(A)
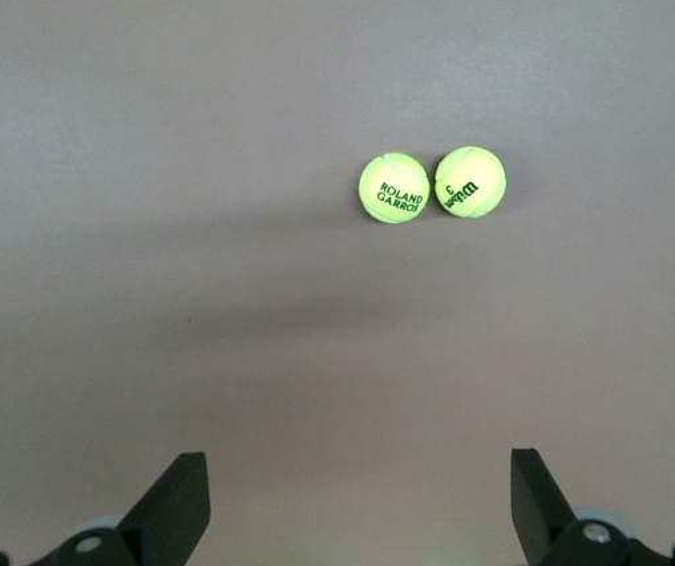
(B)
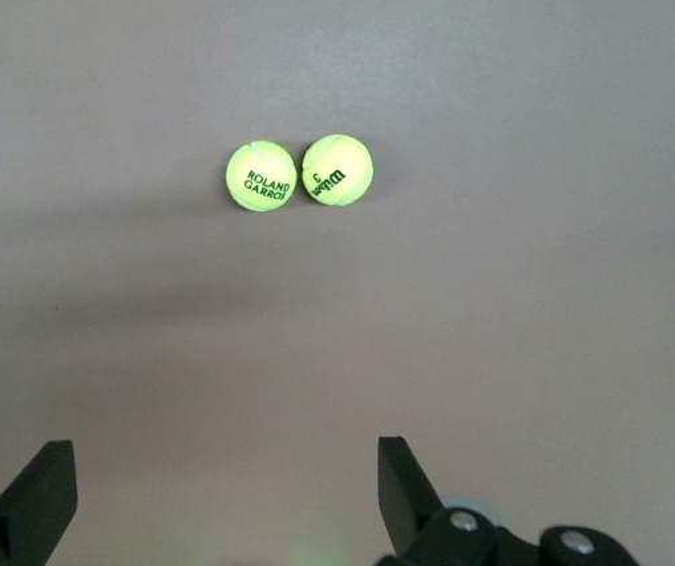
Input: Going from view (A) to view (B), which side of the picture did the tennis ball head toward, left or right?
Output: left
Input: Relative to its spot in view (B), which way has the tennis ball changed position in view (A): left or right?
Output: right
